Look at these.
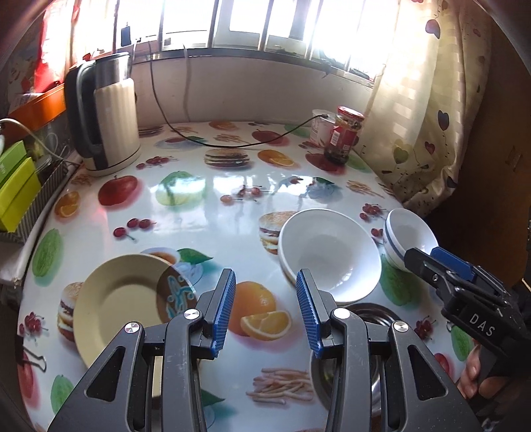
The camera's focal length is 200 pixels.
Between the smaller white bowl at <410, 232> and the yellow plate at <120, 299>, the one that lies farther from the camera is the smaller white bowl.
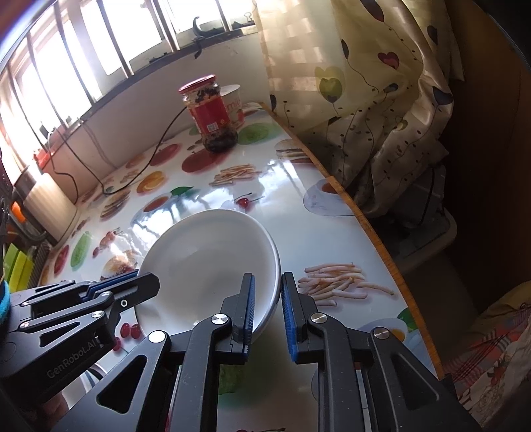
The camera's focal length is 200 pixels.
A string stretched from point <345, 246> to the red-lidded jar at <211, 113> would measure 27.8 centimetres.
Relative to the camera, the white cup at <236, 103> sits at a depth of 35.4 centimetres.
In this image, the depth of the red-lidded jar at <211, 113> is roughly 28.5 centimetres.
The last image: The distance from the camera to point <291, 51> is 28.7 centimetres.
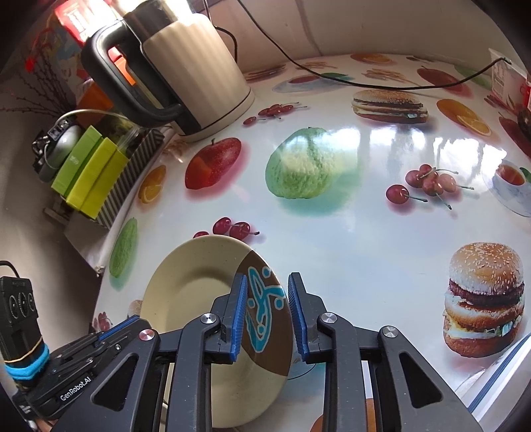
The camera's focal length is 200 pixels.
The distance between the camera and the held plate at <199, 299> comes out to 14.9 centimetres.
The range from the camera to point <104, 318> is 20.4 centimetres.
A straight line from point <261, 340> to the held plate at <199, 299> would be 6.6 centimetres long.
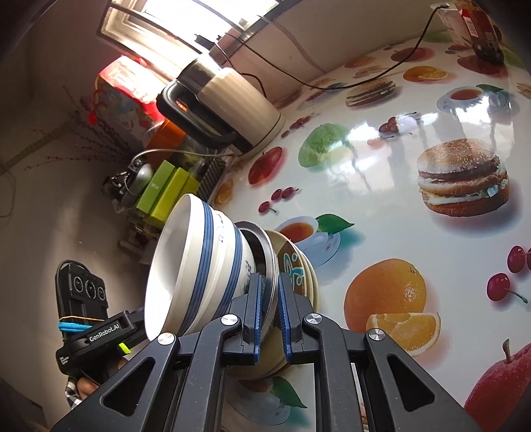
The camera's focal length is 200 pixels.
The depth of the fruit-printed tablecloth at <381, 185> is 16.6 centimetres.
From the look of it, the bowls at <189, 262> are 9.7 centimetres from the camera.
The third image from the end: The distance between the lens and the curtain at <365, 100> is 30.1 centimetres.
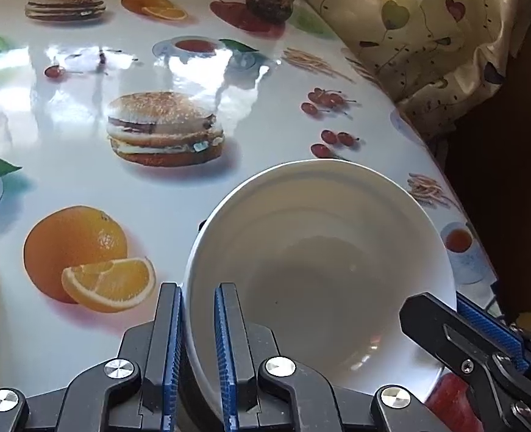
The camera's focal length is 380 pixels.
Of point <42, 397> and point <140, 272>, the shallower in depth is point <42, 397>.
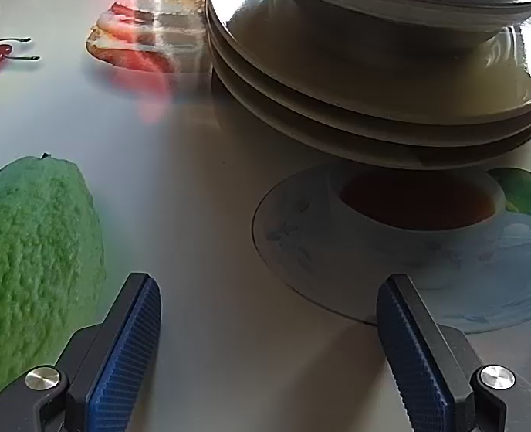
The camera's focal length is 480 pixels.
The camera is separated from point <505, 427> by 6.5 centimetres.
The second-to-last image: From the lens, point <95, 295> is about 19.4 centimetres away.
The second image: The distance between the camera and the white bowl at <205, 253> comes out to 15.9 centimetres.
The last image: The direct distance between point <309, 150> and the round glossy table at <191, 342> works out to 7.6 centimetres.
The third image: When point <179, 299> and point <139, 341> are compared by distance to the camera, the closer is point <139, 341>.
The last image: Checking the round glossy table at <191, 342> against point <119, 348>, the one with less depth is point <119, 348>.
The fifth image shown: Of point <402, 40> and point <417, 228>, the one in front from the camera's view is point <417, 228>.
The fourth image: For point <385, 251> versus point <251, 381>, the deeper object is point <251, 381>.
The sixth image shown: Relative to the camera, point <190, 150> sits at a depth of 16.0 centimetres.
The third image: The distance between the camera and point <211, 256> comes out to 14.8 centimetres.
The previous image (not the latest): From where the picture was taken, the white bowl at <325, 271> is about 16.0 centimetres away.
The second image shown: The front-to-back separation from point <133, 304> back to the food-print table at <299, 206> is 10.8 centimetres.
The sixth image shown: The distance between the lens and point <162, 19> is 20.6 centimetres.
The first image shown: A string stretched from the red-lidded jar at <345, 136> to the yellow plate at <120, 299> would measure 49.3 centimetres.
